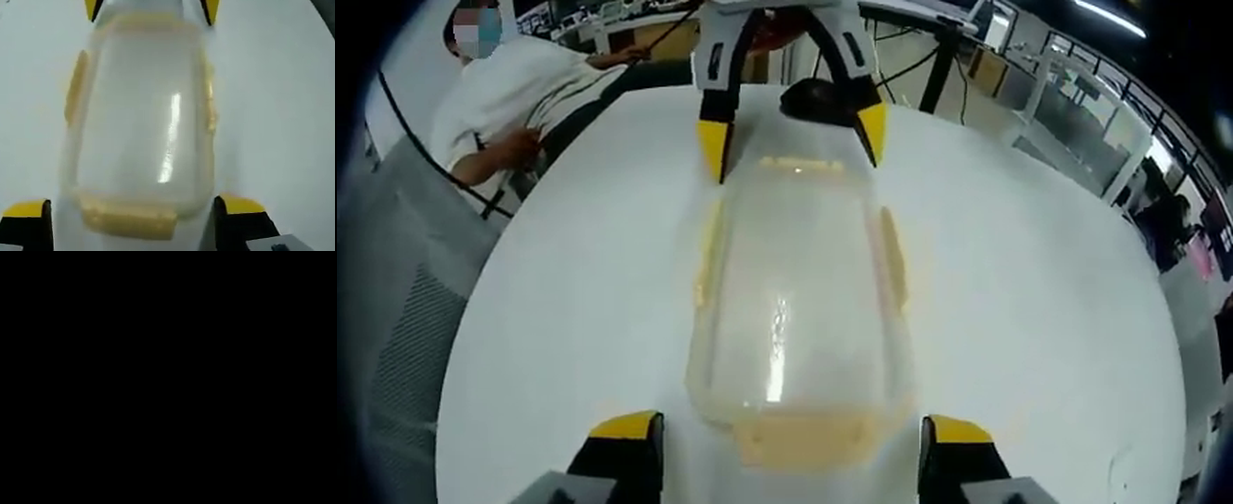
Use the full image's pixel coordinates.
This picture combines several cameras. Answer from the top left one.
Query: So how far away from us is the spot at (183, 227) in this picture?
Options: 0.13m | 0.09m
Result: 0.13m
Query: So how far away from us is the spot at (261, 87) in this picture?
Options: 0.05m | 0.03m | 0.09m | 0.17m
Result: 0.17m
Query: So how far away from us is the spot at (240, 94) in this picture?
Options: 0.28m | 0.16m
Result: 0.16m
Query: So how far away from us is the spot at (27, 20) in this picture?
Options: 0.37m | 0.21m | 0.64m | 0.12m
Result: 0.21m
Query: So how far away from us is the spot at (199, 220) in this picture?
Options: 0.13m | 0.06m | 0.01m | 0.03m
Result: 0.13m
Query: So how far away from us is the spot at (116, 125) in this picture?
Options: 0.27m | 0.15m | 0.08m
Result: 0.15m
